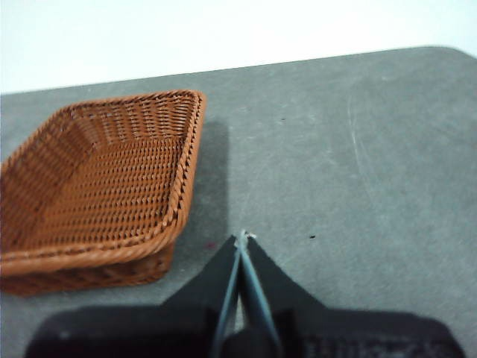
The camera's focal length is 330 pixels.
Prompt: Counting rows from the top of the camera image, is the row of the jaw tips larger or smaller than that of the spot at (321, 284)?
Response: smaller

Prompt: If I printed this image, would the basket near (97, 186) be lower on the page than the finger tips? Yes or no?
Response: no

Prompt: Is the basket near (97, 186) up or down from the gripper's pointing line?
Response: down

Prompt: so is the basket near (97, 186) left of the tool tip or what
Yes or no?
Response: yes

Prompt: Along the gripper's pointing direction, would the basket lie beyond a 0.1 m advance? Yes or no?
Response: yes

